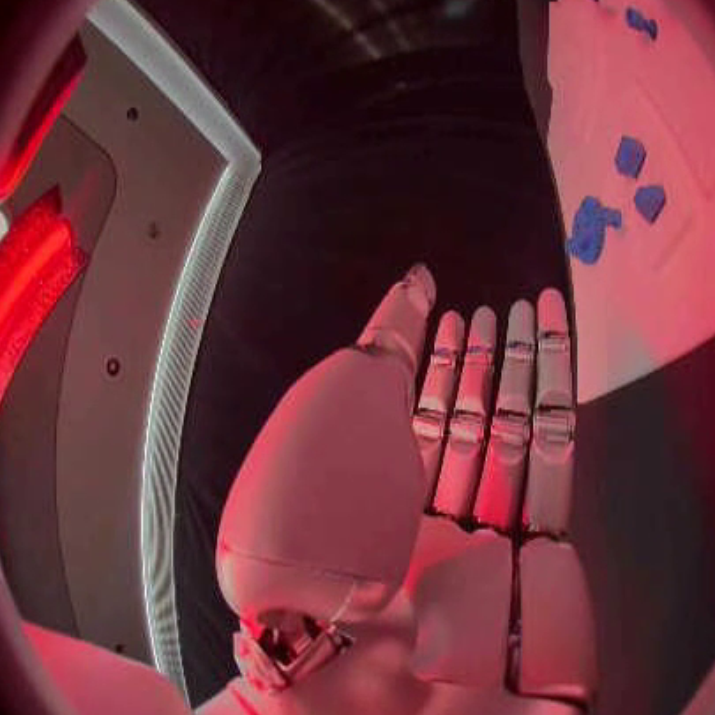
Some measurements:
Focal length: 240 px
Measured from the camera, the point at (583,293) is 18.9 centimetres away.
A string stretched from the point at (447,278) to the point at (212,186) would measure 161.0 centimetres.
Between the point at (253,180) and the point at (422,214), the greater distance from the camera belongs to the point at (253,180).
From the viewpoint of this photo, the point at (447,237) is 69.7 centimetres away.
The direct distance between the point at (445,219) and the point at (253,180) works out to 146.5 centimetres.
